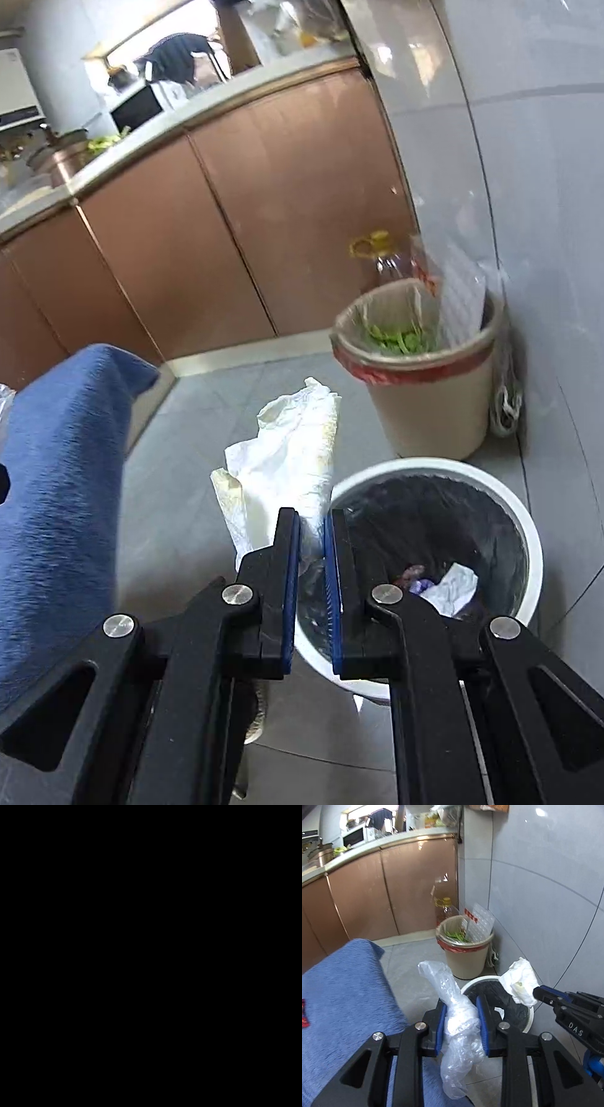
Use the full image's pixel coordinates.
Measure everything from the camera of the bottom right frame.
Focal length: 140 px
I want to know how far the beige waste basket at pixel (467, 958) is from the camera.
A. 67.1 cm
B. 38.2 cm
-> A
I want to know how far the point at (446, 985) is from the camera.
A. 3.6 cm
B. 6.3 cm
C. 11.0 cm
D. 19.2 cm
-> C
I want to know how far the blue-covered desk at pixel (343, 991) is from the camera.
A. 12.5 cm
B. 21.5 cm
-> B
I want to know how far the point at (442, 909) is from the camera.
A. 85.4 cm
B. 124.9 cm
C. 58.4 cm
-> A
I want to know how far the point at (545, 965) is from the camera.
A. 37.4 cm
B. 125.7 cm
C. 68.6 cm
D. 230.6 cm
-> A
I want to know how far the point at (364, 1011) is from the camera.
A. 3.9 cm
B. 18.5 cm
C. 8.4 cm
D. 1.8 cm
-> B
